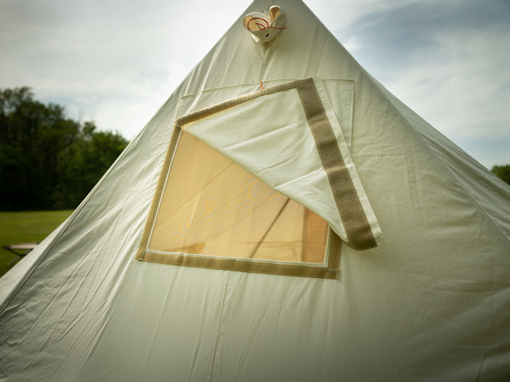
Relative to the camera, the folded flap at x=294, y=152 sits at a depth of 67.7 centimetres.
